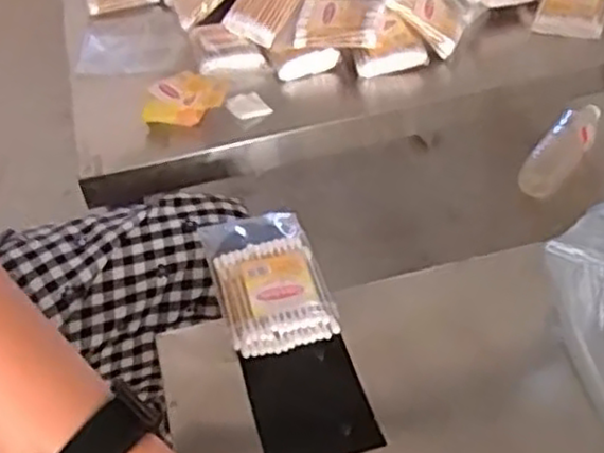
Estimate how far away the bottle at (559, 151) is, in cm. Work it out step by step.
Edge pixels: (597, 106), (525, 194)
True size ≈ 18.4 cm
Size in the image = √((597 − 525)² + (194 − 106)²) = 114 px
Focal length ≈ 770 px
Depth = focal length × true size ÷ size in the image = 770 × 18.4 ÷ 114 = 124.3 cm
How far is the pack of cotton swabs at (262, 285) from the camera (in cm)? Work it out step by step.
Edge pixels: (248, 218), (288, 352)
True size ≈ 8.6 cm
Size in the image = √((288 − 248)² + (352 − 218)²) = 140 px
Depth = focal length × true size ÷ size in the image = 770 × 8.6 ÷ 140 = 47.3 cm
